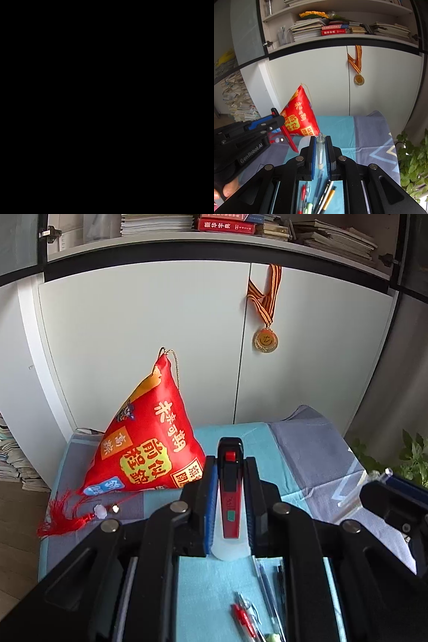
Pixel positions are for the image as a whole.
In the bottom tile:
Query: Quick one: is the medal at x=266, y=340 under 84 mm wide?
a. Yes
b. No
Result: a
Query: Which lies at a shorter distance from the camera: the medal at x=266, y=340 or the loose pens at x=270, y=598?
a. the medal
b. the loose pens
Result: b
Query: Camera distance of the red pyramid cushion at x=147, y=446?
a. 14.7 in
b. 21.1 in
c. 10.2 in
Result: c
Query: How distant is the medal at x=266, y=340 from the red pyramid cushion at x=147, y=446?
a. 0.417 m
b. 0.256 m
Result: a
